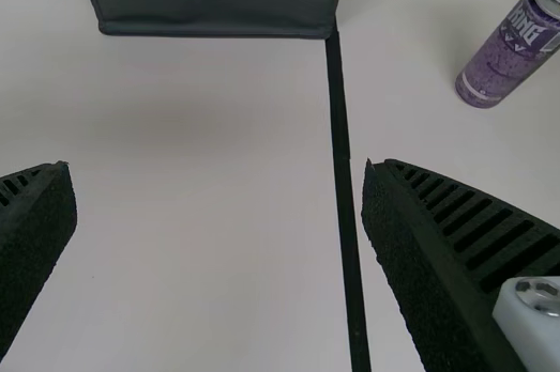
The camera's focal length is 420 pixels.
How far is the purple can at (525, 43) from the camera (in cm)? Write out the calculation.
Real size ≈ 5.9 cm
Opposite edges: (502, 20), (544, 62)
Size in pixels = √((544 − 502)² + (62 − 20)²) = 59 px
Distance from the camera = focal length × real size / size in pixels = 420 × 5.9 / 59 = 42.0 cm
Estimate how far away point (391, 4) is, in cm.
56.7
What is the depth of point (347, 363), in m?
0.385
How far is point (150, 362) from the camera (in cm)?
38.4
